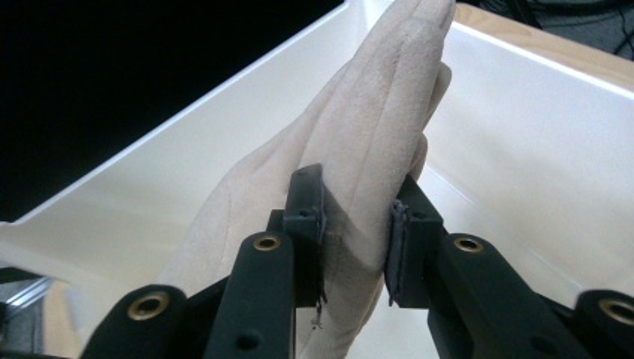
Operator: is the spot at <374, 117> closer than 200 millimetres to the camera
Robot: Yes.
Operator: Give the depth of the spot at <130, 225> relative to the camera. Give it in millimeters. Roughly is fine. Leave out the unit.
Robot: 235
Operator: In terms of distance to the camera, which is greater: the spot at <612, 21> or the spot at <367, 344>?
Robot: spot at <612, 21>
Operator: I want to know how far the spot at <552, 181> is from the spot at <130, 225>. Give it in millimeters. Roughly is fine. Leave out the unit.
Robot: 274
